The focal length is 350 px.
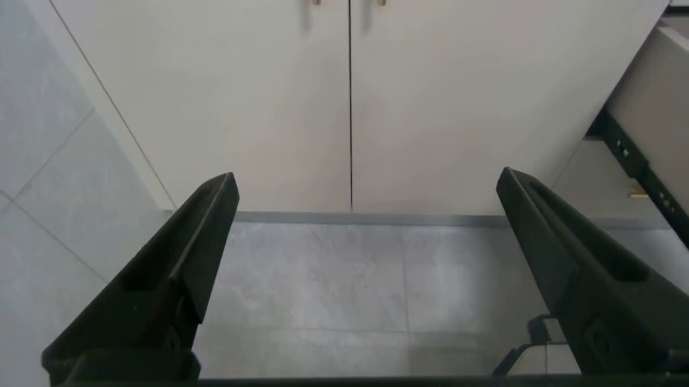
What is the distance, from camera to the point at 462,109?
0.560 metres

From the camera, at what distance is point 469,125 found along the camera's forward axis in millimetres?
583

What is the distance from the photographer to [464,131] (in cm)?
59.3

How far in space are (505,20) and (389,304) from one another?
542 millimetres

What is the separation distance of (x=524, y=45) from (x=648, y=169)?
24.7 centimetres

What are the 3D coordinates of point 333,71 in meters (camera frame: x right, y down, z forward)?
(-0.015, -0.183, 0.514)

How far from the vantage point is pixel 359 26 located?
464 mm

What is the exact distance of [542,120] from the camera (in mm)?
573

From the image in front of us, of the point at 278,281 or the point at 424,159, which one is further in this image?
the point at 278,281

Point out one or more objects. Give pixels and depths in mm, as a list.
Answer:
- doors [268, 98]: 549 mm

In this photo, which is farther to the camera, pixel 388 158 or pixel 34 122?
pixel 388 158

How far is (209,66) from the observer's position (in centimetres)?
50.8

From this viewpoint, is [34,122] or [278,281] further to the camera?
[278,281]

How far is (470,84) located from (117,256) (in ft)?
2.177

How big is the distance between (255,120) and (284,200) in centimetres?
20.3

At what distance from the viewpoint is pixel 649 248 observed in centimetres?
82.0

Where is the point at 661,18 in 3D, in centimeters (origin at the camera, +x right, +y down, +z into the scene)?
(43.3, -24.2, 47.6)

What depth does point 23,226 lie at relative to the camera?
0.456 meters
